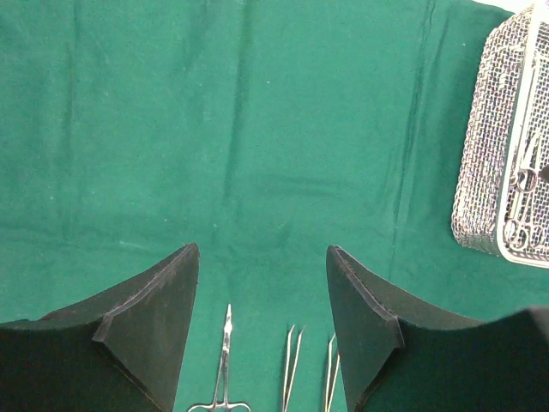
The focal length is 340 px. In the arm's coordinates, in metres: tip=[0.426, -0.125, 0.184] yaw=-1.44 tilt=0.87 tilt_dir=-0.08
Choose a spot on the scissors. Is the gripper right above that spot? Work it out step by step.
Scissors: pixel (224, 364)
Where the gripper would land: (226, 226)
Offset right in the image ≈ -0.003 m
Offset up in the image ≈ -0.132 m
Image right, in the arm's axes = (cos(yaw), sin(yaw)) = (cos(-1.44), sin(-1.44)) = (0.130, -0.991)
Image up, in the arm's axes = (-sin(yaw), cos(yaw)) = (0.991, 0.130)
Move = offset right × image right + offset up × image up = -0.003 × (0.130, -0.991) + (-0.132) × (0.991, 0.130) = (-0.131, -0.014) m
Goal = tip + move = (0.426, -0.125) + (-0.131, -0.014) = (0.295, -0.139) m
Length of the move = √((-0.131)² + (-0.014)²) = 0.132 m
Lined up (within 0.02 m)? 0.132 ≥ 0.02, so no
